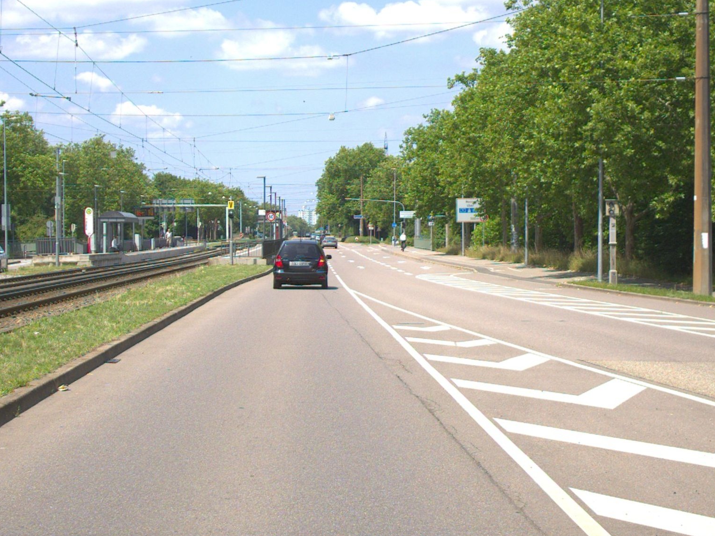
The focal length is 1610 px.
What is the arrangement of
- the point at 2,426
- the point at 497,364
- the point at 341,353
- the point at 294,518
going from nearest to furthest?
the point at 294,518 → the point at 2,426 → the point at 497,364 → the point at 341,353

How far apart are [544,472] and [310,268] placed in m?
39.5

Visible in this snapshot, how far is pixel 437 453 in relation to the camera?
11.8 meters

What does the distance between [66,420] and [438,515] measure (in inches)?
209

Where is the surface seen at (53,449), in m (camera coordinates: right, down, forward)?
(-2.22, 1.32, 11.72)

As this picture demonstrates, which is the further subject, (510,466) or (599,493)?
(510,466)

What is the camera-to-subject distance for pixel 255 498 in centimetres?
967

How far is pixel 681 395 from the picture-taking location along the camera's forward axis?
54.9ft

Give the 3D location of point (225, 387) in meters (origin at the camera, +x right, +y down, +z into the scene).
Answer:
(-1.38, 1.24, 16.86)

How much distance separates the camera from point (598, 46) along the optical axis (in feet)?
180

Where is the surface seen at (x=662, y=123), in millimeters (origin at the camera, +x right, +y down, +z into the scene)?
(10120, -4767, 53720)

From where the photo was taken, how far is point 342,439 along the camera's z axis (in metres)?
12.5

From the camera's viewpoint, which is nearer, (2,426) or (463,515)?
(463,515)

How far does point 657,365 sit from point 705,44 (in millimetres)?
36895

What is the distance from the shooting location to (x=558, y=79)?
67.8 meters

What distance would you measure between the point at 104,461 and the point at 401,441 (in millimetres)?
2479

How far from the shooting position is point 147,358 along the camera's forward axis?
2030cm

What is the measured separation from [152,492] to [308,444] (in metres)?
2.61

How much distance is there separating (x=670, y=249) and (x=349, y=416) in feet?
168

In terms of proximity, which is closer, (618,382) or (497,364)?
(618,382)

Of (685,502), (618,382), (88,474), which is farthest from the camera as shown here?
(618,382)

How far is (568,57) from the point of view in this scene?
57648mm

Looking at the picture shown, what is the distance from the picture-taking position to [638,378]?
62.4 ft
